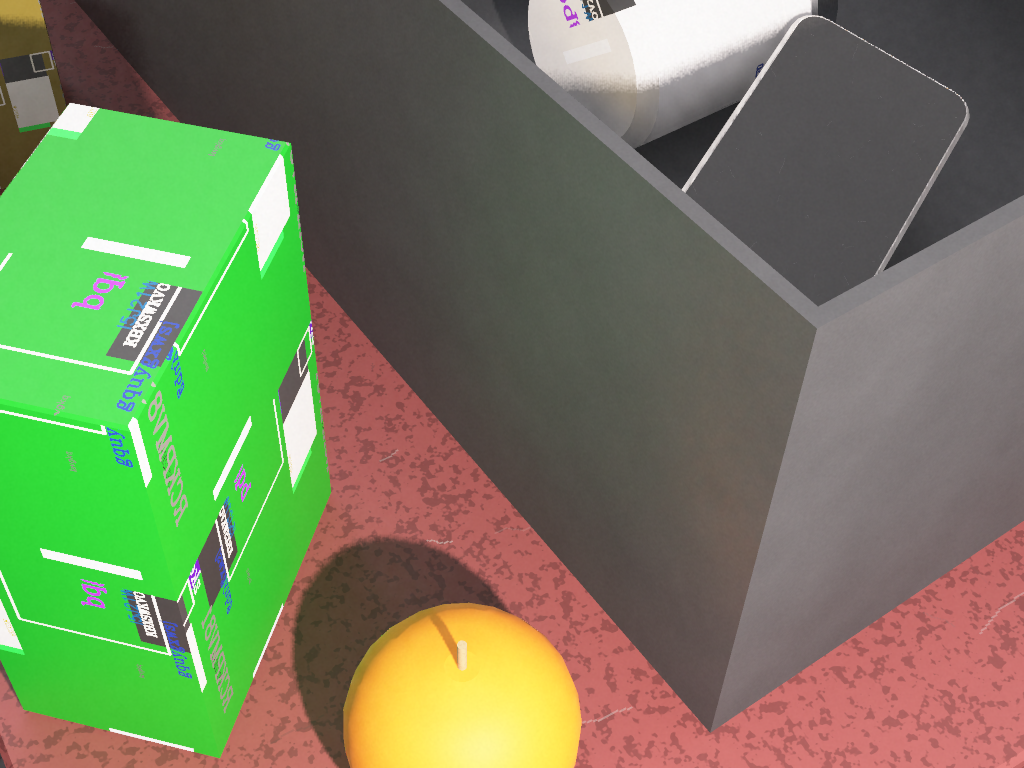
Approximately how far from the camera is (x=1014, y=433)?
0.408 meters

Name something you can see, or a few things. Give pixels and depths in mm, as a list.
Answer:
- box (152,422): 310 mm

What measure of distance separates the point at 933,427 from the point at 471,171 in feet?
0.458

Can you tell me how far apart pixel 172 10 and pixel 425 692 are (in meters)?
0.306

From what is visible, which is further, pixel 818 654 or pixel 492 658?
pixel 818 654

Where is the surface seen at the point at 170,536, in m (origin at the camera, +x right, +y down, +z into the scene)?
(-0.080, 0.036, 0.334)

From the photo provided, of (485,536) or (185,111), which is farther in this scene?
(185,111)

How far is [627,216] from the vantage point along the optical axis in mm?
333

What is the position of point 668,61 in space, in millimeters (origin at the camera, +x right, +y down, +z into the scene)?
(58, -120, 534)

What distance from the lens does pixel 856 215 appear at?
0.521 metres

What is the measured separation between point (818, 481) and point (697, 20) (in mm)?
250

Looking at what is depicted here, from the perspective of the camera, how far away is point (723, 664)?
0.391 m

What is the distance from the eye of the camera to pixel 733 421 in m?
0.333

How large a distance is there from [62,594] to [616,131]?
0.297 meters

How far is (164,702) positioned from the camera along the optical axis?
1.279 feet

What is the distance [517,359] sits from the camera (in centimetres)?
41.8

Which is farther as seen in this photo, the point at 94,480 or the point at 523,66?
the point at 523,66

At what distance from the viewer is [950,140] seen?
0.539 meters
